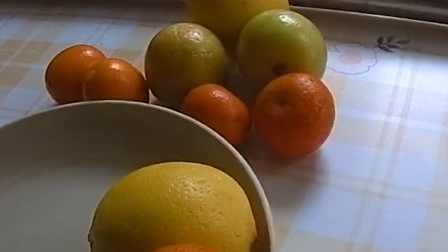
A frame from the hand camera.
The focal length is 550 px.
So that the arms' paths don't cross, which object should the left-hand arm in the image handle, the tangerine seen at x=293, y=114 or the lemon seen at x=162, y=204? the lemon
Picture this frame reflected across its horizontal center line. On which side of the tangerine seen at x=293, y=114, left or right, does the lemon land? left
